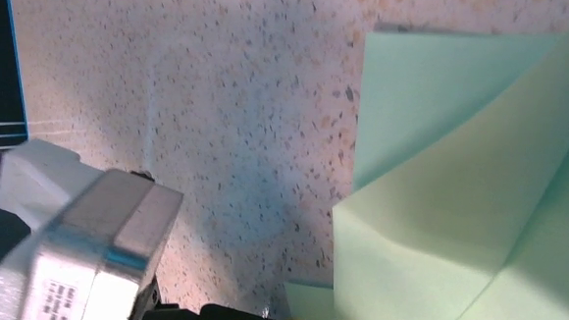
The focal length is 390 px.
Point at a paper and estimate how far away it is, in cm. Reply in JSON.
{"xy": [424, 237], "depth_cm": 12.0}
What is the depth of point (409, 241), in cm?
12.4
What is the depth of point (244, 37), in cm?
16.4
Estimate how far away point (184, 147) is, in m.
0.218
